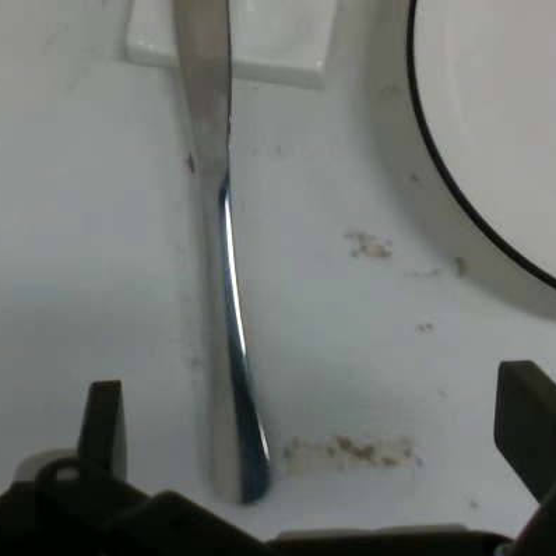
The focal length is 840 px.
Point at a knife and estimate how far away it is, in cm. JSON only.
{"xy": [242, 472], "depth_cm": 30.3}
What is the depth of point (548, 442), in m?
0.16
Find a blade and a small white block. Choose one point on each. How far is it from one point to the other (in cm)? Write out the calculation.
Blade: at (204, 0), depth ≈ 30.3 cm
Small white block: at (282, 18), depth ≈ 29.7 cm
Gap across the image ≈ 2.8 cm
Depth gap = 30.3 - 29.7 = 0.6 cm
Straight-line distance = sqrt(gap across the image^2 + depth gap^2) = sqrt(2.8^2 + 0.6^2) = 2.9 cm
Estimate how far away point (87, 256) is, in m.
0.32
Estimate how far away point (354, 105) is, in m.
0.30
